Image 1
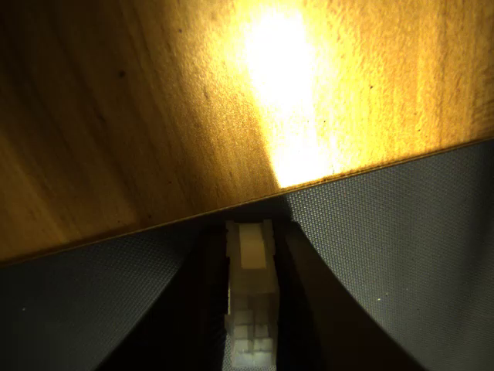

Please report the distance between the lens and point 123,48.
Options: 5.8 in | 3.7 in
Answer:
3.7 in
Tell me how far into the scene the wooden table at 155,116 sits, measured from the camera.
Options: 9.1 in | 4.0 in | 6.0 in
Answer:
4.0 in
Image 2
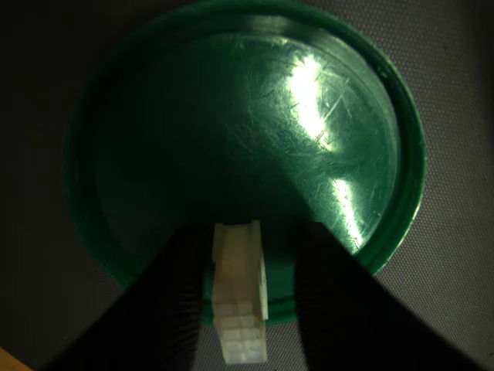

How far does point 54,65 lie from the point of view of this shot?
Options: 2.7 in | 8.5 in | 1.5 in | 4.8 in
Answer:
4.8 in
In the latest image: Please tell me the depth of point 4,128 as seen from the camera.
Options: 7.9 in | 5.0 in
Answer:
5.0 in
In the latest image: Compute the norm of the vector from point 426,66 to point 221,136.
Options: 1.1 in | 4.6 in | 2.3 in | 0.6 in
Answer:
2.3 in
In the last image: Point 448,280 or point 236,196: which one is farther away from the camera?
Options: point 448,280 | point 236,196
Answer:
point 448,280
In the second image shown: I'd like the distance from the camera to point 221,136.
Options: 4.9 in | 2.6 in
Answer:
4.9 in
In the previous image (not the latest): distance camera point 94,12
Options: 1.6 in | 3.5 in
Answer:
3.5 in
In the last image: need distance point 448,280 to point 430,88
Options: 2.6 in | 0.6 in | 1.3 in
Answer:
2.6 in
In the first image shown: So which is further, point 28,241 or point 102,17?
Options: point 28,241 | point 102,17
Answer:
point 28,241
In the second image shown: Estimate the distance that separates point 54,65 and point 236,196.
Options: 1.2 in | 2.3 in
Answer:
2.3 in
